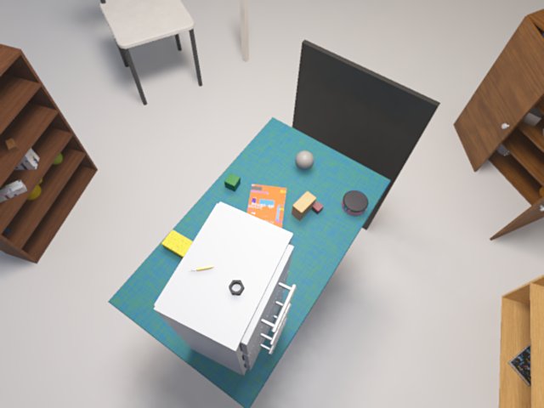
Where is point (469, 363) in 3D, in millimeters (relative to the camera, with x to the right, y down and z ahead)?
(910, 734, 1791)

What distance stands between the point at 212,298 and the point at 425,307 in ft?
4.985

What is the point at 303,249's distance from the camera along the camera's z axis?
1236 mm

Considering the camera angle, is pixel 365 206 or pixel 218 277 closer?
pixel 218 277

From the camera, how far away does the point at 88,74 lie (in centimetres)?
259.6

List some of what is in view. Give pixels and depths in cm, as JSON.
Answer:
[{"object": "can", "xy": [354, 203], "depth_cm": 128.4}, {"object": "box", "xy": [303, 206], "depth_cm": 124.1}, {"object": "block", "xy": [232, 182], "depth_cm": 130.3}, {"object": "sponge", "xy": [177, 244], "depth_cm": 119.6}]

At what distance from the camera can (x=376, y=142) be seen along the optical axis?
1.558 metres

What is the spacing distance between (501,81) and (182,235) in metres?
1.821

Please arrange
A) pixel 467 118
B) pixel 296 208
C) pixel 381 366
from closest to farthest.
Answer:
pixel 296 208
pixel 381 366
pixel 467 118

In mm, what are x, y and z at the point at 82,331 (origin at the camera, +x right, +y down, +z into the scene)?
(-881, 590, 1804)

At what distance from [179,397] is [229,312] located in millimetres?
1227

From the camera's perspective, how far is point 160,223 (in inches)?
82.05

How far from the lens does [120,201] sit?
2.139 meters

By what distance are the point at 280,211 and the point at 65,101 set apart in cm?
192.1

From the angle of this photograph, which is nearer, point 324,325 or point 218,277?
point 218,277

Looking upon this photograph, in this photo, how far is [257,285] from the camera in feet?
2.358

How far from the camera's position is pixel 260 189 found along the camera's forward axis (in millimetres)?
1312

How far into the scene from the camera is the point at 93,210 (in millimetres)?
2108
